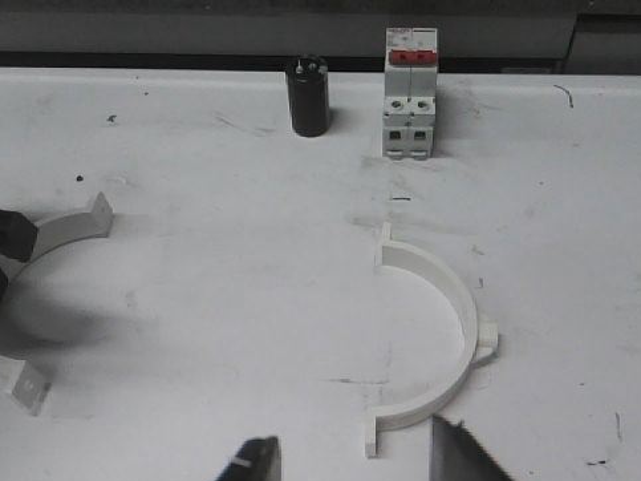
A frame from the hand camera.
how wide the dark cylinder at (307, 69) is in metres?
The dark cylinder at (307, 69): about 0.027 m.
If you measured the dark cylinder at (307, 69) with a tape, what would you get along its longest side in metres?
It measures roughly 0.056 m.
